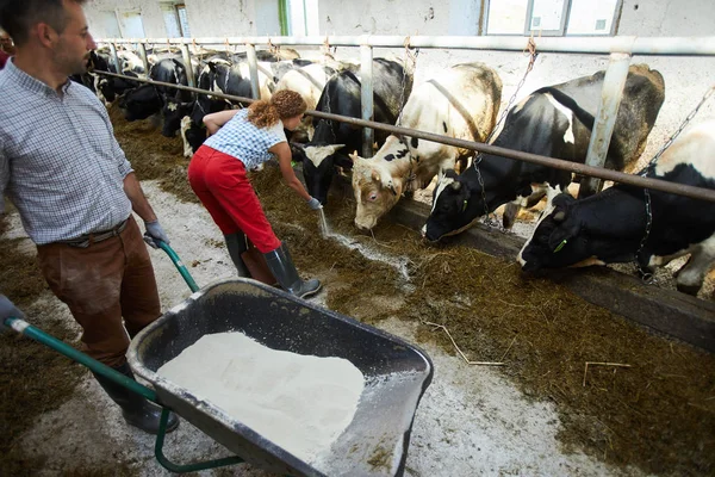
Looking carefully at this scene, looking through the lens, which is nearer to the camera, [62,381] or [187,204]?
[62,381]

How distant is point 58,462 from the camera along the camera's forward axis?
2.38 metres

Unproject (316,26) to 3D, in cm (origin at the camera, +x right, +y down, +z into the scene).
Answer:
(-108, -556, 1190)

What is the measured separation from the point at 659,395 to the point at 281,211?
4.00m

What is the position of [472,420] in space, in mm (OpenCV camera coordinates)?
(650, 1028, 2561)

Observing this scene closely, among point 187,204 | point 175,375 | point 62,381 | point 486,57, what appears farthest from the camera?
point 486,57

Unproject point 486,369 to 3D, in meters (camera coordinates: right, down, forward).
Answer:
(0.83, 0.84, 2.92)

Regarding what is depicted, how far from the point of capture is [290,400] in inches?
83.0

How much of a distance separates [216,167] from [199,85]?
6.50 meters

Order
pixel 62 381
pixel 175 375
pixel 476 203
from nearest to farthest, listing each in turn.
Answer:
pixel 175 375
pixel 62 381
pixel 476 203

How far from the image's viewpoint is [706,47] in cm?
279

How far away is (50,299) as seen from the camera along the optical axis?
3779 millimetres

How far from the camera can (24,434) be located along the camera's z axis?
8.32ft

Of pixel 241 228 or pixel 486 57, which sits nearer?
pixel 241 228

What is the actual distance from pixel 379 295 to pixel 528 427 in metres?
1.53

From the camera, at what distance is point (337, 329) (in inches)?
88.0

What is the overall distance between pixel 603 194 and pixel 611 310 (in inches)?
33.2

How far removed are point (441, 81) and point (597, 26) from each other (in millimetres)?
2681

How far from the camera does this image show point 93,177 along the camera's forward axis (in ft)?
6.31

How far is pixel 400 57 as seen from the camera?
7879 millimetres

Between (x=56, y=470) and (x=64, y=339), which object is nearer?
(x=56, y=470)

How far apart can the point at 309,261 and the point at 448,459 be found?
2.33 metres

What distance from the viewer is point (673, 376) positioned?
266 cm
